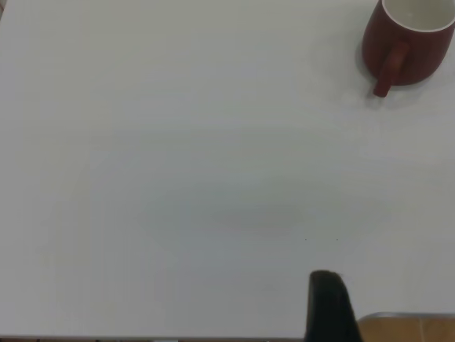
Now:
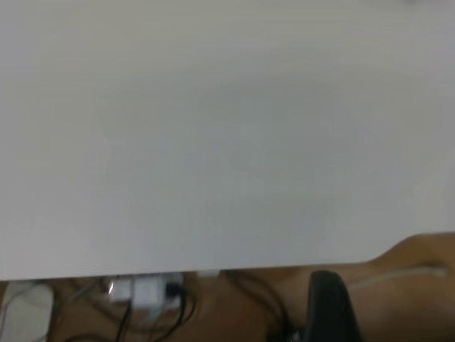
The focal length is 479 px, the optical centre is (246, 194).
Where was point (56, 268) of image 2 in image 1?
[8, 323]
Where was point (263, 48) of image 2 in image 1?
[241, 134]
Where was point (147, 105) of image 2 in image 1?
[128, 173]
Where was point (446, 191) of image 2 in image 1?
[405, 273]
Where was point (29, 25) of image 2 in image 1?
[28, 96]
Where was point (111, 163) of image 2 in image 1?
[83, 223]
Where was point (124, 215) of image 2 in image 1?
[88, 273]
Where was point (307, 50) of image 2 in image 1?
[280, 139]
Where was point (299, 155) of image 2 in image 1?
[267, 228]
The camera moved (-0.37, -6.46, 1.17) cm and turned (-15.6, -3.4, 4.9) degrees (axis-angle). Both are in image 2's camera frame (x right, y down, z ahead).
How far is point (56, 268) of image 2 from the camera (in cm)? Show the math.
In image 1: (8, 323)
Lens distortion: small
With the camera's turn undone = (8, 323) rotated by (15.6, 3.4, -4.9) degrees = (57, 205)
Parallax in y = 205 - 268 = -63 px
Pixels from centre = 205 - 194 = 11 px
Depth = (focal length * move down - pixels from centre * move ahead) / parallax = (479 * (-6.46) - 11 * 1.17) / (-63) = (-3094.34 - 12.87) / (-63) = -3107.21 / (-63) = 49.3 cm
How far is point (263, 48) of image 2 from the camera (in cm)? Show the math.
In image 1: (241, 134)
Lens distortion: small
With the camera's turn undone = (241, 134) rotated by (15.6, 3.4, -4.9) degrees = (259, -7)
Parallax in y = -7 - 48 = -55 px
Pixels from centre = -7 - 194 = -201 px
Depth = (focal length * move down - pixels from centre * move ahead) / parallax = (479 * (-6.46) - (-201) * 1.17) / (-55) = (-3094.34 - (-235.17)) / (-55) = -2859.17 / (-55) = 52.0 cm
